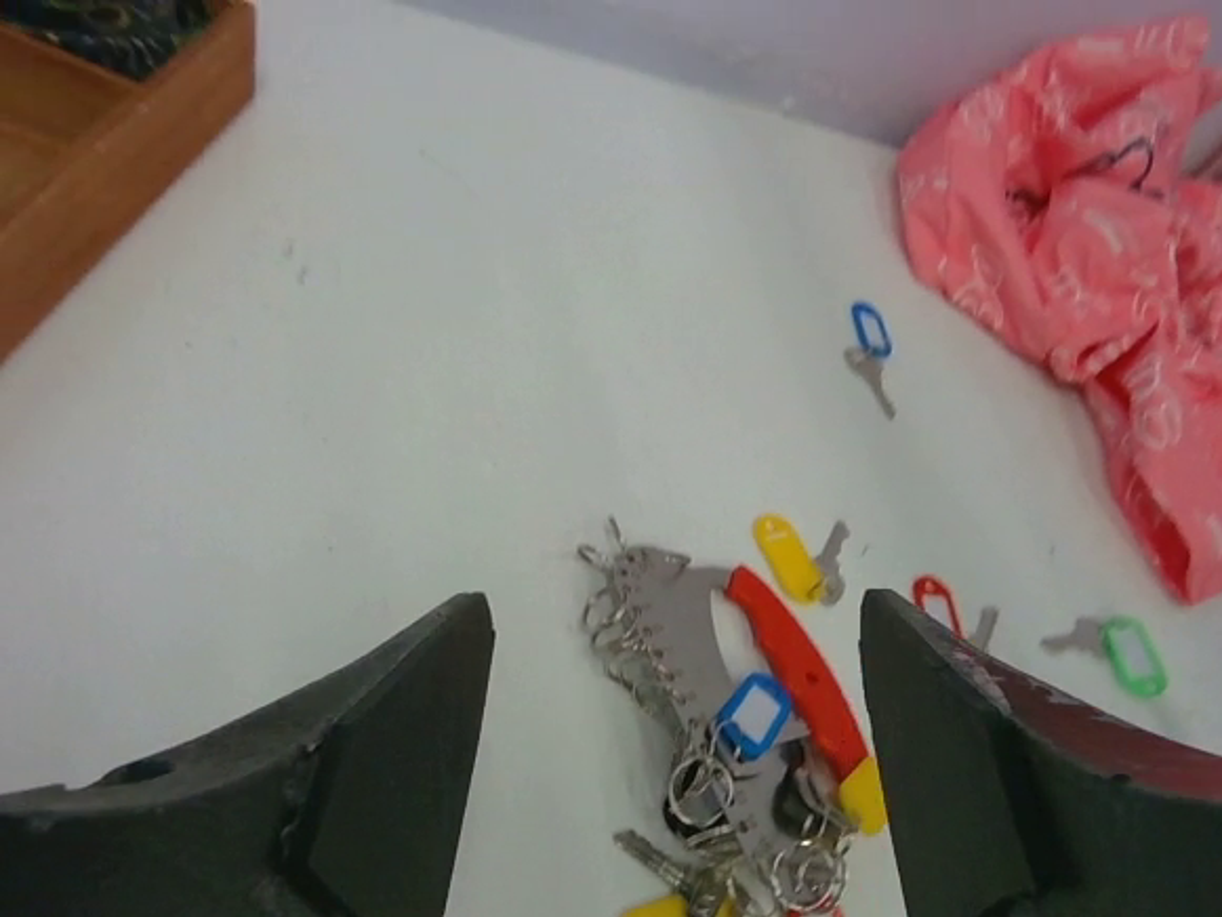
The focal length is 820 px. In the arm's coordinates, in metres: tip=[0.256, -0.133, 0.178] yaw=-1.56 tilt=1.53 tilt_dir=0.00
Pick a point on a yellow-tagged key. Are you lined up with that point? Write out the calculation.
Yellow-tagged key: pixel (802, 579)
Where the gripper would land if lowered vertically: (473, 840)
Error right in the image ≈ 0.132 m
Error up in the image ≈ 0.129 m
Image right, in the arm's axes = (cos(yaw), sin(yaw)) = (cos(-1.56), sin(-1.56)) = (0.011, -1.000)
Image up, in the arm's axes = (-sin(yaw), cos(yaw)) = (1.000, 0.011)
Move = error right × image right + error up × image up = 0.132 × (0.011, -1.000) + 0.129 × (1.000, 0.011) = (0.130, -0.131) m
Target = tip + move = (0.256, -0.133) + (0.130, -0.131) = (0.386, -0.264) m
Distance to move = √(0.130² + (-0.131)²) = 0.185 m
Lined up (within 0.02 m)? 0.185 ≥ 0.02, so no
